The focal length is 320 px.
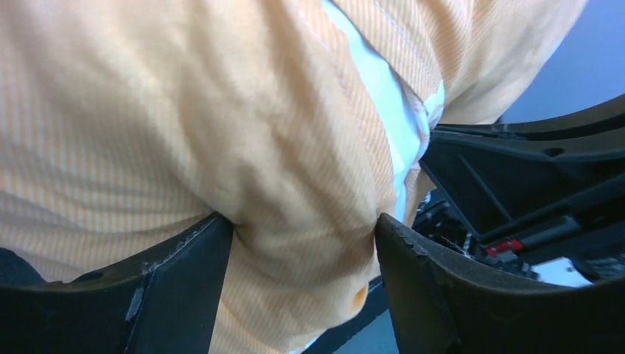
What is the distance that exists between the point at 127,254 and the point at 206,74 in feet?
0.27

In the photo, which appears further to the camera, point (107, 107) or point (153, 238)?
point (153, 238)

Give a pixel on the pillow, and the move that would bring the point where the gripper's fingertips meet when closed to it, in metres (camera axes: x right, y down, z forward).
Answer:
(376,88), offset (0.030, -0.054, -0.023)

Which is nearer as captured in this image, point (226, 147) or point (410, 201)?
point (226, 147)

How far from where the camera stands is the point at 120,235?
0.13 meters

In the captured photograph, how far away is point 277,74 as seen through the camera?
0.360 feet

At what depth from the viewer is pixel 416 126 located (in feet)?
0.48

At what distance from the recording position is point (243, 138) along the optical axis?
0.11 meters

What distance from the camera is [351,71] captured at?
11.5cm

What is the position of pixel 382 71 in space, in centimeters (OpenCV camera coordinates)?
(3.0, -4.3, 12.7)

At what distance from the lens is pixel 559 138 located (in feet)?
0.57

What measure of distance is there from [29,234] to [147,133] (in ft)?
0.23

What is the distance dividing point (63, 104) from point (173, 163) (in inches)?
1.47

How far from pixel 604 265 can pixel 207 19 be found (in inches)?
9.00

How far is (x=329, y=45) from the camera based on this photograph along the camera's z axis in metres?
0.11

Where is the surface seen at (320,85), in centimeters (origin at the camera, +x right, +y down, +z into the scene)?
(0.5, -3.2, 10.8)

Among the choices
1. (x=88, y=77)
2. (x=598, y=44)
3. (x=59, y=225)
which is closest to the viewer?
(x=88, y=77)

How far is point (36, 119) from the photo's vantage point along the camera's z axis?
101mm
